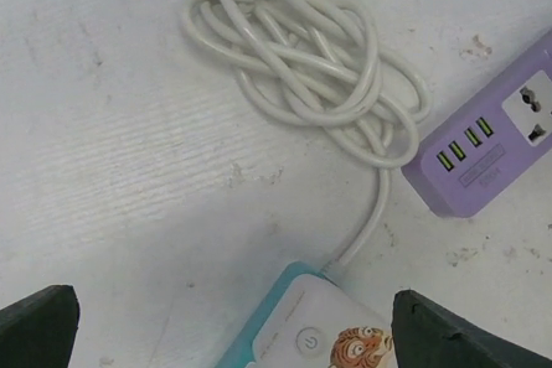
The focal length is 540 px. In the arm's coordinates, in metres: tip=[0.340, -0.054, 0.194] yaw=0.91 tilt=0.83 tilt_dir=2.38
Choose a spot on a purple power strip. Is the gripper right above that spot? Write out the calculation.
Purple power strip: at (483, 148)
Going straight down, the gripper lands at: (212, 247)
Gap right in the image ≈ 0.158 m
Gap up in the image ≈ 0.061 m
Image right, in the arm's axes = (cos(yaw), sin(yaw)) = (cos(0.91), sin(0.91)) = (0.614, 0.790)
Image up, in the arm's axes = (-sin(yaw), cos(yaw)) = (-0.790, 0.614)
Move = gap right * image right + gap up * image up = 0.158 * (0.614, 0.790) + 0.061 * (-0.790, 0.614) = (0.049, 0.162) m
New position = tip + move = (0.340, -0.054) + (0.049, 0.162) = (0.389, 0.108) m
Length of the move = sqrt(0.049^2 + 0.162^2) = 0.169 m
Lined up (within 0.02 m)? 0.169 >= 0.02, so no
